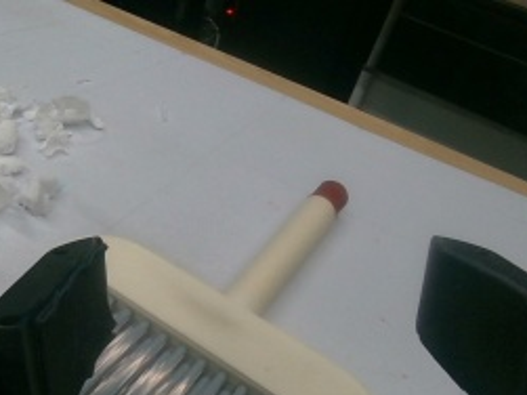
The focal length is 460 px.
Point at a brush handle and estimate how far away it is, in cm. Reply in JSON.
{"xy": [255, 288], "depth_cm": 23.5}
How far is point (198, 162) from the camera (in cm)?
32.6
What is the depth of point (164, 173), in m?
0.306
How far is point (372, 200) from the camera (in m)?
0.343
